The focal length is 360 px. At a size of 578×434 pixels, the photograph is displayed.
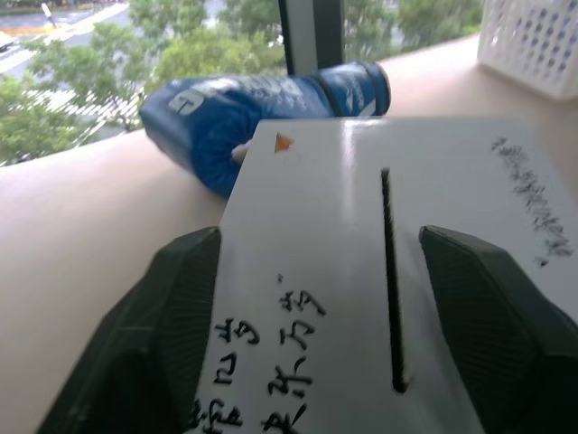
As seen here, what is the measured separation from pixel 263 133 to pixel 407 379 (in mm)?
112

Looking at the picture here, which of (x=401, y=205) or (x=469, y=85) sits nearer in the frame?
(x=401, y=205)

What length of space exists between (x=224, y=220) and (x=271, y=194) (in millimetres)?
20

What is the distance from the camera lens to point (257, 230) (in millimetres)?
118

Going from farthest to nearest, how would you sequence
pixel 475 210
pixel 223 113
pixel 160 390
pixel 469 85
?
pixel 469 85
pixel 223 113
pixel 475 210
pixel 160 390

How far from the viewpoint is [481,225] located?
0.365 feet

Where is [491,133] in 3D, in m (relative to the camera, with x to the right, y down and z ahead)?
(0.082, -0.034, 0.141)

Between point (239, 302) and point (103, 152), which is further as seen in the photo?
point (103, 152)

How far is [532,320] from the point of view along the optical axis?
0.06 metres

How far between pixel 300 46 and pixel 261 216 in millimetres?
437

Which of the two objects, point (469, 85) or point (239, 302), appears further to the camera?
point (469, 85)

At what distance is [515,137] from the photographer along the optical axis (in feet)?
0.45

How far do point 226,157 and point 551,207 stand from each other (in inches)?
7.66

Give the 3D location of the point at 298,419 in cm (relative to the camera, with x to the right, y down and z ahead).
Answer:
(0.3, 4.5, 7.9)

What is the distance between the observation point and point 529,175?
12.3cm

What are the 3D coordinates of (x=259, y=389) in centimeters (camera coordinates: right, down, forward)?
(-0.6, 4.0, 8.3)

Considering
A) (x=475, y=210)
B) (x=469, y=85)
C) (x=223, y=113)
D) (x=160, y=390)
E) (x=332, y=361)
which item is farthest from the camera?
(x=469, y=85)

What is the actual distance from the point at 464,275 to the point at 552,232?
0.169 feet

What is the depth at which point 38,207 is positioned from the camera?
0.977ft

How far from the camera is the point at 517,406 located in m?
0.06

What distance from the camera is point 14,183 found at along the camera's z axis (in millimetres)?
335

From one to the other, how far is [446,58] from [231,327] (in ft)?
1.33

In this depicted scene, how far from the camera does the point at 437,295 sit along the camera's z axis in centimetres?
9.0
